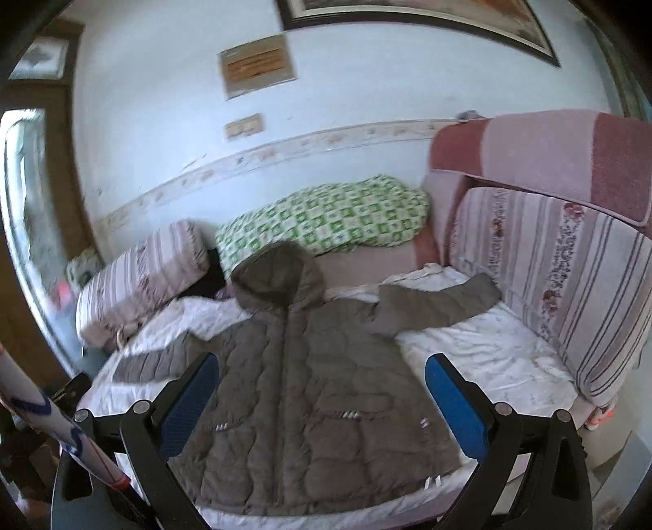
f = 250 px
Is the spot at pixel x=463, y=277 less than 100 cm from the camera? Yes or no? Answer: Yes
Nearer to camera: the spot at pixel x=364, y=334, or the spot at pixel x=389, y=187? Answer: The spot at pixel x=364, y=334
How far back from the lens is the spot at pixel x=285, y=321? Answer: 72.8 cm
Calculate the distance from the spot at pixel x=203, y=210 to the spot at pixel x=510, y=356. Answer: 127.7 cm
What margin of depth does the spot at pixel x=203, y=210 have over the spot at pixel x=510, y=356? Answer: 63.9 cm
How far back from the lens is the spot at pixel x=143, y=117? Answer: 82.2 cm
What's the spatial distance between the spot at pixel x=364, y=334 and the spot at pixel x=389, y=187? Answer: 57.9 cm
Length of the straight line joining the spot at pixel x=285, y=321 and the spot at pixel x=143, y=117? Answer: 125.2 cm
